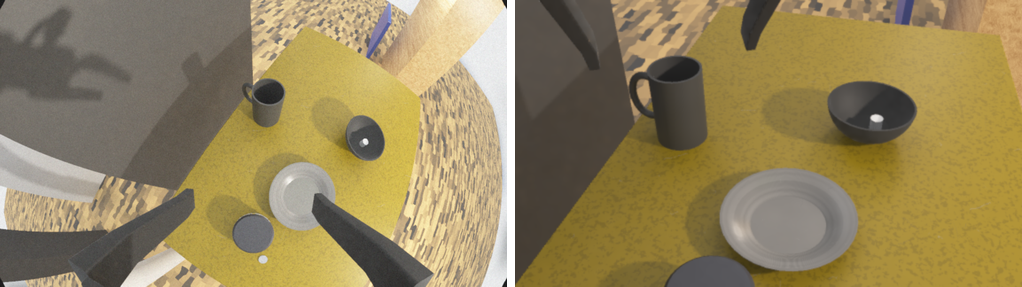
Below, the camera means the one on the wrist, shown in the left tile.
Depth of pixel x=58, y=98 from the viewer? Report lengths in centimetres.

approx. 20.3 centimetres

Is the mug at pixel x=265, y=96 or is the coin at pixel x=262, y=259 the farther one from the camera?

the mug

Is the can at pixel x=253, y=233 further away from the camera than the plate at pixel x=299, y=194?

no

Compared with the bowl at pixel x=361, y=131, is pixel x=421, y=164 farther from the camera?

yes

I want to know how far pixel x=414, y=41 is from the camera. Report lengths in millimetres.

approx. 771 millimetres

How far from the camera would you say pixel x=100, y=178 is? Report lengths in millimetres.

approx. 1075 millimetres

